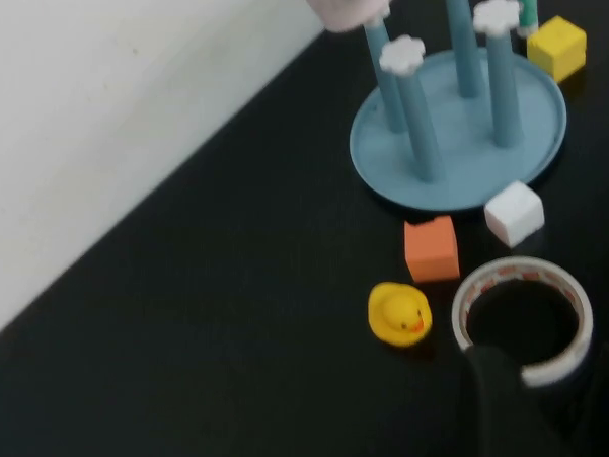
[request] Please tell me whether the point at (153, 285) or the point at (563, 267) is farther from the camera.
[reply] For the point at (153, 285) versus the point at (563, 267), the deeper object is the point at (153, 285).
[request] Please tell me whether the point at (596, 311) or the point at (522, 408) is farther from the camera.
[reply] For the point at (596, 311) versus the point at (522, 408), the deeper object is the point at (596, 311).
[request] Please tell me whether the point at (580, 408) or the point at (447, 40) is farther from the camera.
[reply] For the point at (580, 408) versus the point at (447, 40), the deeper object is the point at (447, 40).
